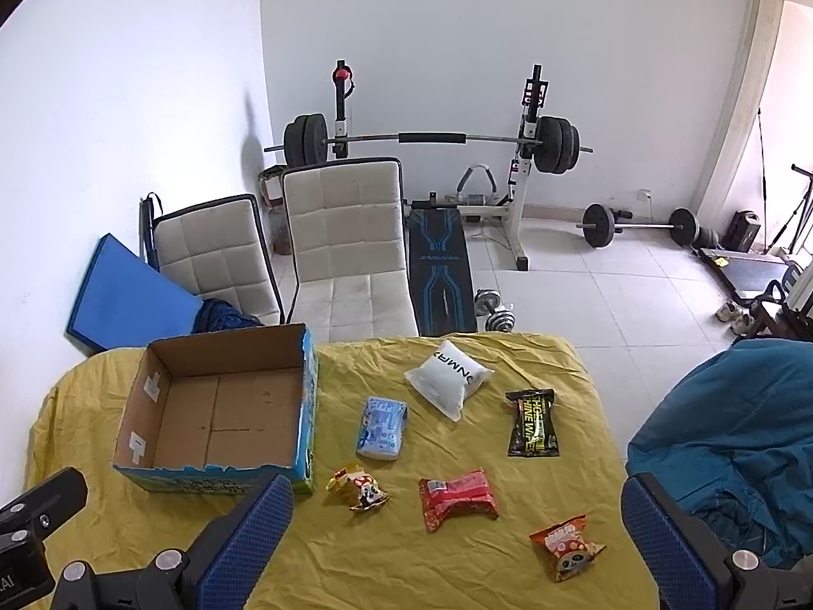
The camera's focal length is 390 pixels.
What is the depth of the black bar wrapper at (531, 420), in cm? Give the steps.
Physical span ≈ 11.0 cm
Edge pixels: (531, 389), (533, 457)
Apparent span = √((533 - 531)² + (457 - 389)²) = 68 px
Depth = focal length × physical span / apparent span = 390 × 11.0 / 68 = 63.1 cm
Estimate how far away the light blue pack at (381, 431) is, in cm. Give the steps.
Physical span ≈ 9.7 cm
Edge pixels: (376, 460), (387, 398)
Apparent span = √((387 - 376)² + (460 - 398)²) = 63 px
Depth = focal length × physical span / apparent span = 390 × 9.7 / 63 = 60.0 cm
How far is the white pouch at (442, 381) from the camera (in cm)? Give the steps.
Physical span ≈ 10.1 cm
Edge pixels: (428, 401), (464, 352)
Apparent span = √((464 - 428)² + (401 - 352)²) = 61 px
Depth = focal length × physical span / apparent span = 390 × 10.1 / 61 = 64.6 cm
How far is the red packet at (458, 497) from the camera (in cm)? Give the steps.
Physical span ≈ 10.0 cm
Edge pixels: (421, 506), (491, 490)
Apparent span = √((491 - 421)² + (506 - 490)²) = 72 px
Depth = focal length × physical span / apparent span = 390 × 10.0 / 72 = 54.2 cm
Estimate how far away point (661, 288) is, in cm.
209.6
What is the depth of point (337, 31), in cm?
140.7
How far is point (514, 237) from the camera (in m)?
2.189
